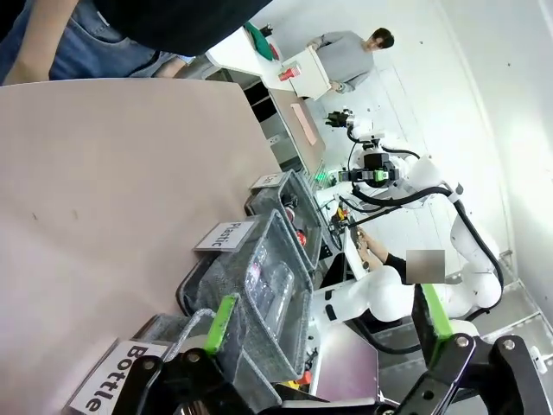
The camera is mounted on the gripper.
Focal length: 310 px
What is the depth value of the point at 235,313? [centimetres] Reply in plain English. The point at 235,313 lies at roughly 12.7 centimetres from the camera.
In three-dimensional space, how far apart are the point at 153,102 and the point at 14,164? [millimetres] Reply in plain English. The direct distance between the point at 153,102 and the point at 14,164 works out to 331 millimetres.
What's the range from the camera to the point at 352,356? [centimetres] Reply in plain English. From the viewpoint of this photo, the point at 352,356 is 118.7 centimetres away.
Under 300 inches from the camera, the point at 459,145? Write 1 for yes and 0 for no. 1
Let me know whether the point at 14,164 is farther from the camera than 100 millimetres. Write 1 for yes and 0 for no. 1
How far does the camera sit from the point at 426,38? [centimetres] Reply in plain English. The distance between the lens and the point at 426,38 is 275.0 centimetres.
